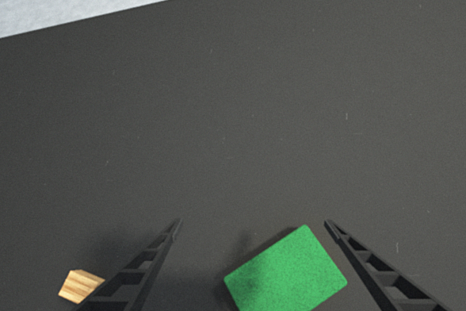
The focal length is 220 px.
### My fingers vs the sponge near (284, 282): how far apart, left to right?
Right: 35 mm.

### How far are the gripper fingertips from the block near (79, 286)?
244 mm.

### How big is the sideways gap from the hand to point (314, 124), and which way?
Right: 96 mm.

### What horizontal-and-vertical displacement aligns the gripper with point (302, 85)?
Right: 86 mm, up: 105 mm.

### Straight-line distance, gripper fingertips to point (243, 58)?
318 mm.

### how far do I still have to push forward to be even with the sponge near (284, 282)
42 mm.

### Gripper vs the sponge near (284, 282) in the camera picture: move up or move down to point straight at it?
Down.

